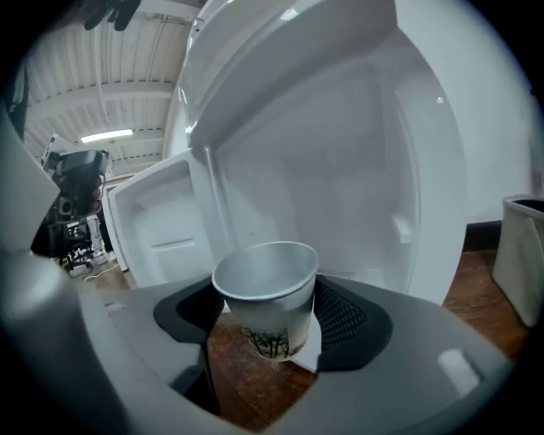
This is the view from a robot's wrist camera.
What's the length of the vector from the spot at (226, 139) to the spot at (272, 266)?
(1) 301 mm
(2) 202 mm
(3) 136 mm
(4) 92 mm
2
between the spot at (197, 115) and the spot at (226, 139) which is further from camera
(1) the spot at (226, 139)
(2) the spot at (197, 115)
1
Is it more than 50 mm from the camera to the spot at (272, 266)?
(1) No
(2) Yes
2
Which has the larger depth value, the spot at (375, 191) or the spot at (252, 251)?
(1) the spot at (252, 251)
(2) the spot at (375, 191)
2
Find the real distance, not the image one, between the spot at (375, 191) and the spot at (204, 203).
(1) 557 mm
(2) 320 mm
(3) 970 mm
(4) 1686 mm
2
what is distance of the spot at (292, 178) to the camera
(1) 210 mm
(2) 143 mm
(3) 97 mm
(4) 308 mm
4
